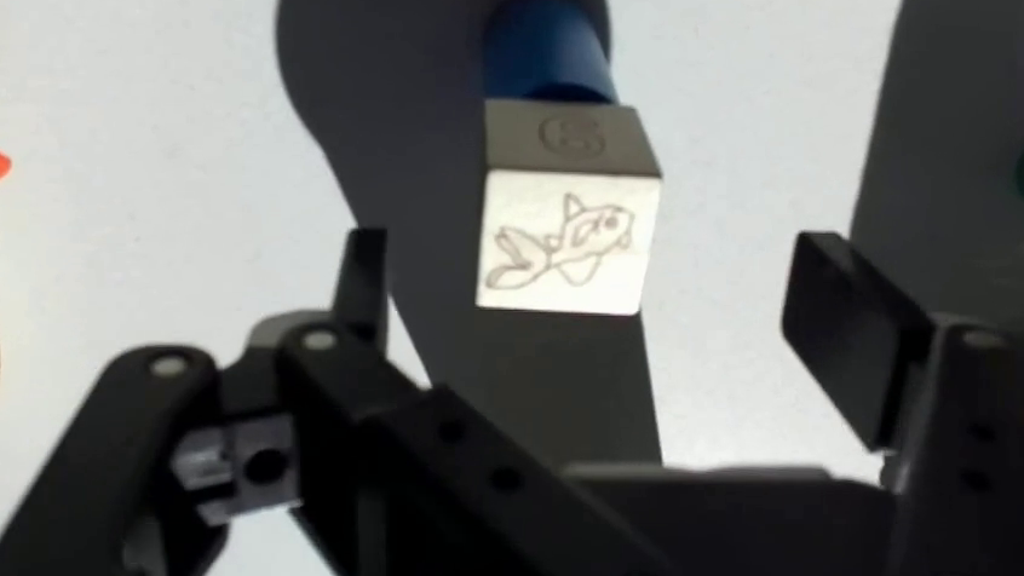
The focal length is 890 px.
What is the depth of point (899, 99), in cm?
23.8
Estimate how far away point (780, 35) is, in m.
0.23
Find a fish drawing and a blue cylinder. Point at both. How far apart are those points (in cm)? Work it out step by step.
Fish drawing: pixel (569, 253), depth ≈ 15.9 cm
Blue cylinder: pixel (542, 59), depth ≈ 18.9 cm
Offset in the image plane ≈ 3.9 cm
Depth offset = 18.9 - 15.9 = 3.0 cm
Total distance = sqrt(offset in the image plane^2 + depth offset^2) = sqrt(3.9^2 + 3.0^2) = 4.9 cm
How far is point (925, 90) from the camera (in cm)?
23.7
